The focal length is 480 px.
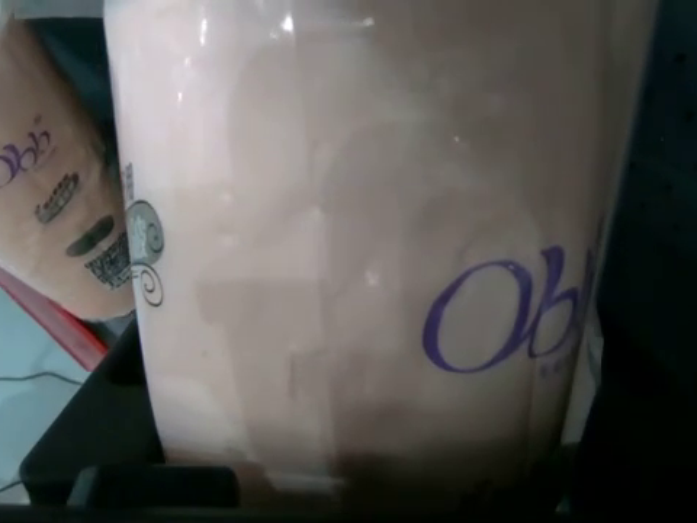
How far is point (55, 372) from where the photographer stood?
119.1 centimetres

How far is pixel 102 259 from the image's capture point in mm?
226

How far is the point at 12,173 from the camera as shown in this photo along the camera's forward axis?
0.16 metres

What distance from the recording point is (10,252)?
18.4 cm

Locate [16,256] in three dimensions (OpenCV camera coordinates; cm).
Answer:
(-13.4, -0.2, 18.7)

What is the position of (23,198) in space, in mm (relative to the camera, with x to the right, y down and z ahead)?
(-116, -23, 166)

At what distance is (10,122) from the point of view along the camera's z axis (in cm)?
14.6

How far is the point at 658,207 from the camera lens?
1.090ft

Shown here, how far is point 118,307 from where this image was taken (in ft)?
0.87

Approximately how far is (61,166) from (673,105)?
0.32m

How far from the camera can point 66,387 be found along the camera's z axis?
1.19m

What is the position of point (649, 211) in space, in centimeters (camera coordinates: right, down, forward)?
(20.3, -3.4, 33.8)

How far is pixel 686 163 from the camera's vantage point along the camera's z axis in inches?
12.05

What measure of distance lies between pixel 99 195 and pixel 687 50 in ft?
1.01
